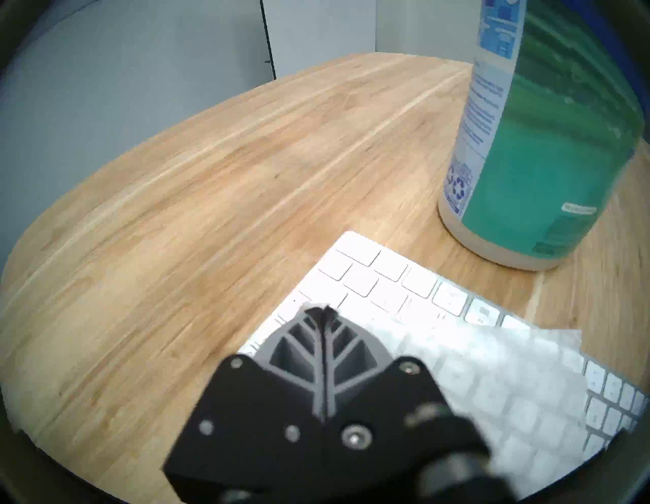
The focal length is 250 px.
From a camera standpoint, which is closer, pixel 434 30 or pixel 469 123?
pixel 469 123

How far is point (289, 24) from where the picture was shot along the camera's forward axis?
4.398ft

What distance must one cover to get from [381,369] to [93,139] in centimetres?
169.4

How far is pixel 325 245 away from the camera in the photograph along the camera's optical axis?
0.178 meters

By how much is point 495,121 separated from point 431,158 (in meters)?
0.139

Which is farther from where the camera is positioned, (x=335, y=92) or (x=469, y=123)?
(x=335, y=92)

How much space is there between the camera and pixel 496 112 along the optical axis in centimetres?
10.5

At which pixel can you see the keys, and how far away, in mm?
[387,278], 145 mm

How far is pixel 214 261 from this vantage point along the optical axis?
177mm

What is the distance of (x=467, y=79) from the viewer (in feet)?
1.405

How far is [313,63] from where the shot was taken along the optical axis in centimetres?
164.6

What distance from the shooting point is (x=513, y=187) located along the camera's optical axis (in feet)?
0.376

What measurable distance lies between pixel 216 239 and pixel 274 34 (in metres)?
1.702

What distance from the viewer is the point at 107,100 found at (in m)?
1.033

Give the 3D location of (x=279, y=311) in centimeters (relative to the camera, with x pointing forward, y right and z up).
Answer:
(14.0, -2.4, -3.7)

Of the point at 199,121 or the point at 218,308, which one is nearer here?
the point at 218,308

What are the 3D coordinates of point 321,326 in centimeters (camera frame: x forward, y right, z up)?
(9.8, 0.0, -3.2)

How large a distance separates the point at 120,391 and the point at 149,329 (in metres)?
0.042
